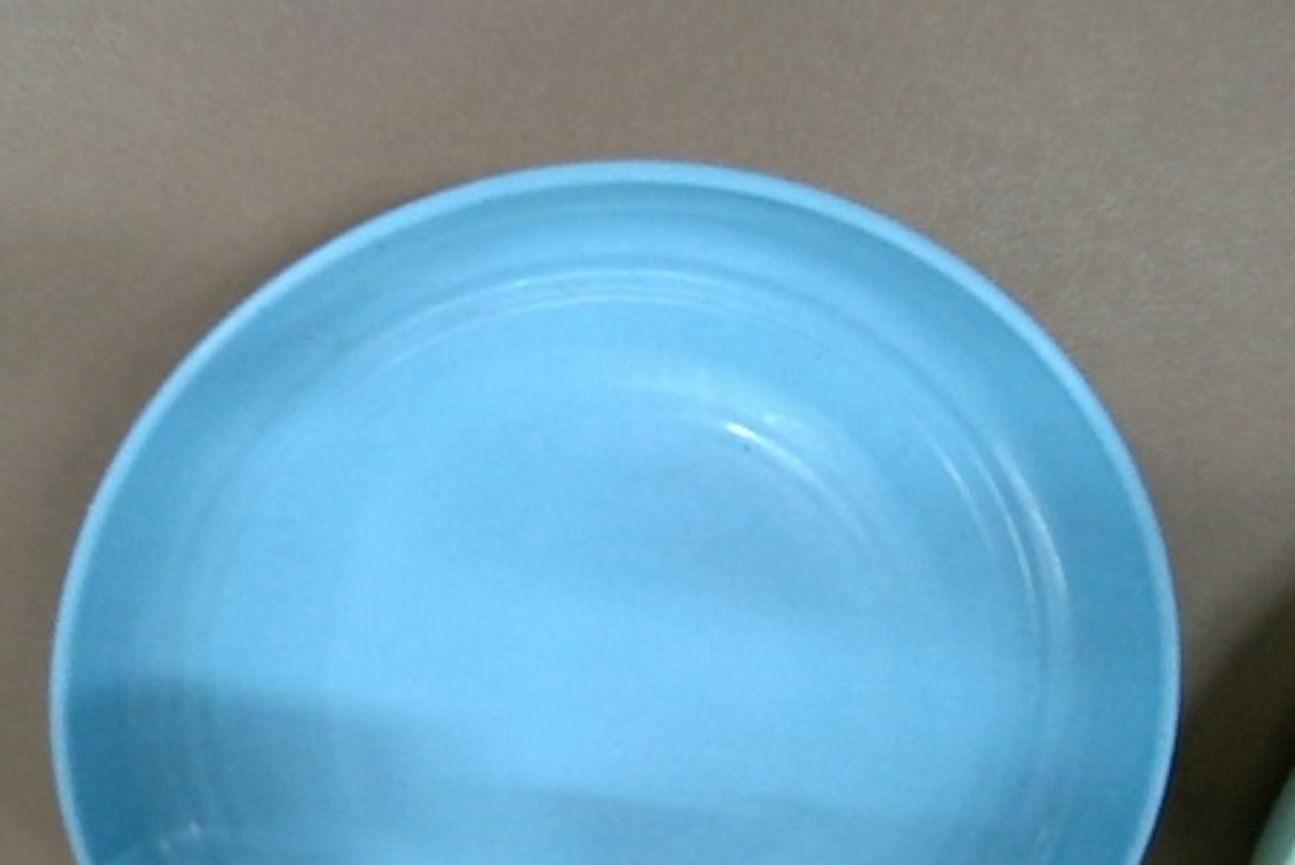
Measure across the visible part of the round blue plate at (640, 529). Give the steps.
Physical size ≈ 18.7 cm
Edge pixels: (83, 536), (1176, 669)
Apparent size = √((1176 − 83)² + (669 − 536)²) = 1101 px
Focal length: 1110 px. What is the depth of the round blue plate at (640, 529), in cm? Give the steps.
Depth = focal length × physical size ÷ apparent size = 1110 × 18.7 ÷ 1101 = 18.9 cm
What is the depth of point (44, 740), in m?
0.219
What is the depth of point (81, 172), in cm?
19.2
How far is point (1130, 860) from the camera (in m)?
0.201
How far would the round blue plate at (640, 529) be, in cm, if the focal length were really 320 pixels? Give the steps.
Depth = focal length × physical size ÷ apparent size = 320 × 18.7 ÷ 1101 = 5.4 cm
